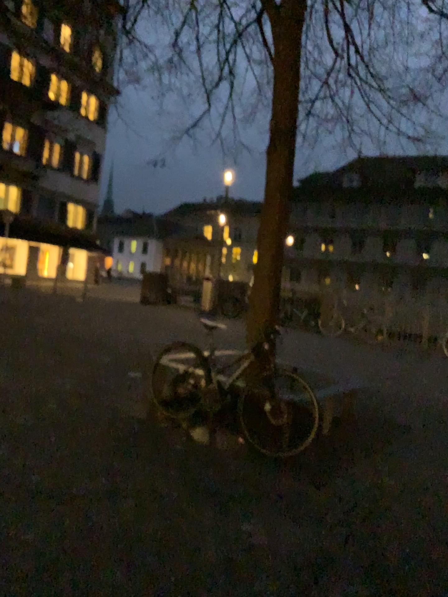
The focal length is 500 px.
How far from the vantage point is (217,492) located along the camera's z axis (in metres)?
3.08

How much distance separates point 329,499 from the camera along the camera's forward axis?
10.5ft

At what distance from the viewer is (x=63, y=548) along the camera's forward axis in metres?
2.27

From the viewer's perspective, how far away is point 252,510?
9.50ft

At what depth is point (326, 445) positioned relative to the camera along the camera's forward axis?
171 inches

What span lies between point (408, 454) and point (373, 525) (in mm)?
1606

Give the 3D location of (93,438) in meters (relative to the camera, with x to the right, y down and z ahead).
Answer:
(-0.95, 1.07, 3.67)

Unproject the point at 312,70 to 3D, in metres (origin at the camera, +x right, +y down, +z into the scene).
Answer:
(0.68, -1.70, 3.84)

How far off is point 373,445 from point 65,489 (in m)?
2.79

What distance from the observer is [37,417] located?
3.94 meters

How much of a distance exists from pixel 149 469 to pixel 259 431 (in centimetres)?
139

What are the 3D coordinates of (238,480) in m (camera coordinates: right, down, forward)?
(0.10, 1.25, 3.32)

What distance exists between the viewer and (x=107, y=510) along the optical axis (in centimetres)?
267

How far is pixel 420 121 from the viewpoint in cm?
434

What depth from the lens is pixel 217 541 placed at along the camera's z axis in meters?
2.50
